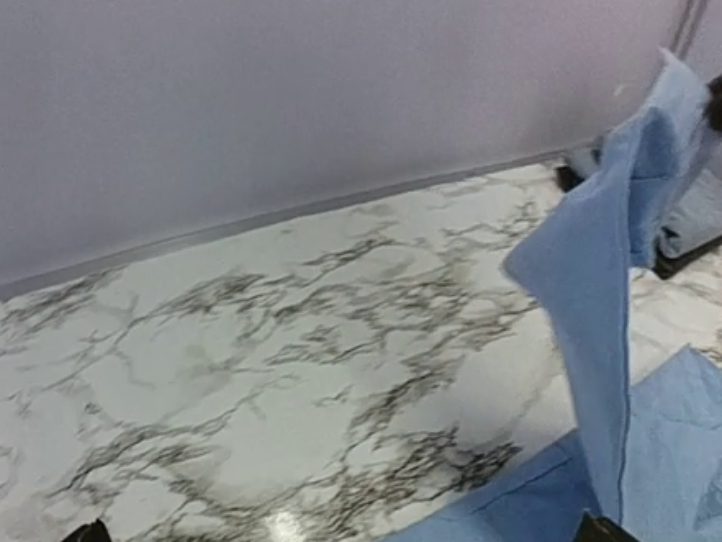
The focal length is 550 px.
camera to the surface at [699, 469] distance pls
393 mm
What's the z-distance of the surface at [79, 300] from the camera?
464 mm
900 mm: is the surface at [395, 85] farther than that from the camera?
nope
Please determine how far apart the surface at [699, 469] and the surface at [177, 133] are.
552 mm
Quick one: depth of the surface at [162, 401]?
405 mm
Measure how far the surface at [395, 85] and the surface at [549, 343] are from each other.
307 mm
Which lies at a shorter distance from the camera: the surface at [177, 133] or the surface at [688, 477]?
the surface at [688, 477]
